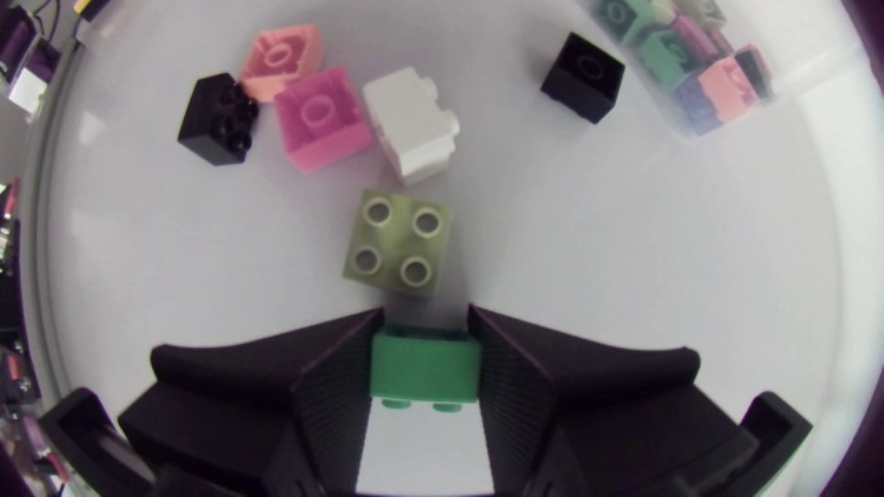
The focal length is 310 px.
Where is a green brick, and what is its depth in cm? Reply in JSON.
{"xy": [391, 243], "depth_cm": 10.0}
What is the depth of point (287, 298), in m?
0.12
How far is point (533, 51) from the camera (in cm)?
13.8
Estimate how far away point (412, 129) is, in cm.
9.7
